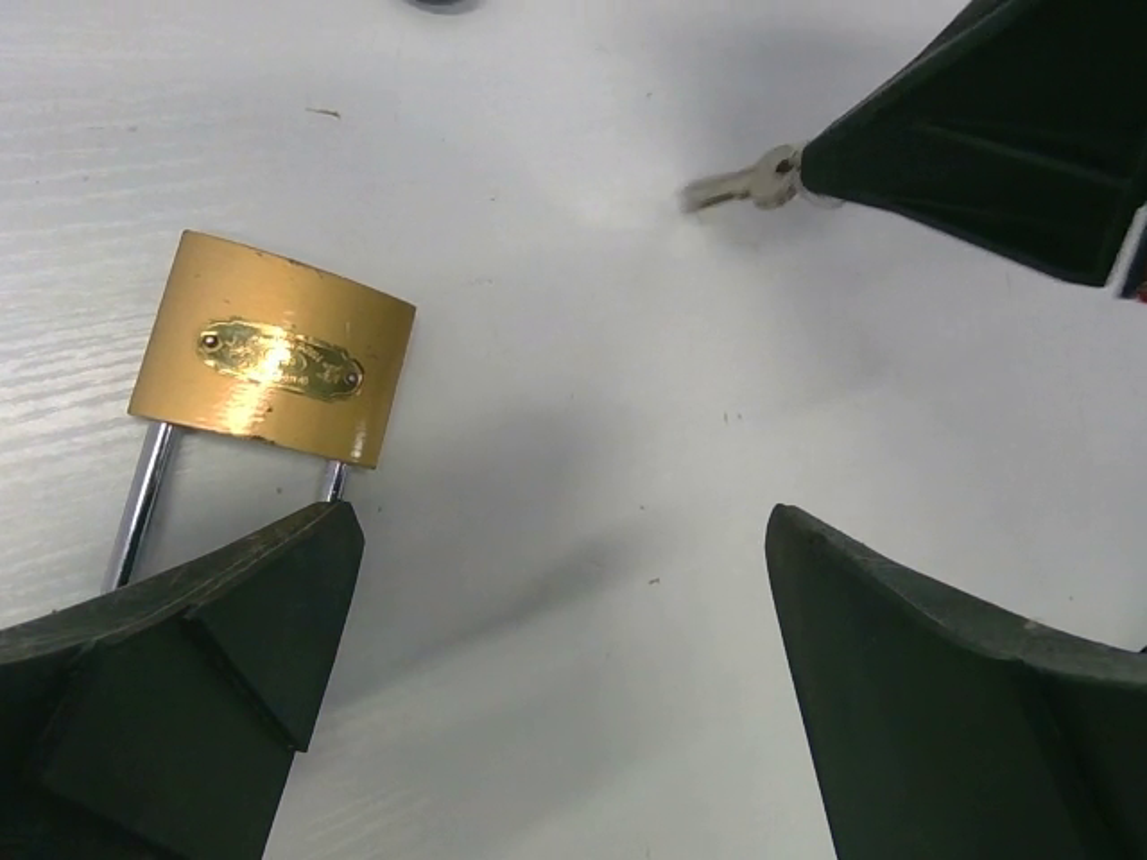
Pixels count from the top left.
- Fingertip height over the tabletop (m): 0.06
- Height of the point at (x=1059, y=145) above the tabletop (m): 0.12
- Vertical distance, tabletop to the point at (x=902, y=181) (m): 0.08
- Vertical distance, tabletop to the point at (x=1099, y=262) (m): 0.12
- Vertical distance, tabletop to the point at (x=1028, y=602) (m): 0.00
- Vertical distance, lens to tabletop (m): 0.20
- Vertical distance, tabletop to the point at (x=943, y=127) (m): 0.10
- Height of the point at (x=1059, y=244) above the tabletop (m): 0.11
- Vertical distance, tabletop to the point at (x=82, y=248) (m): 0.00
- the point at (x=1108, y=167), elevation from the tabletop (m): 0.12
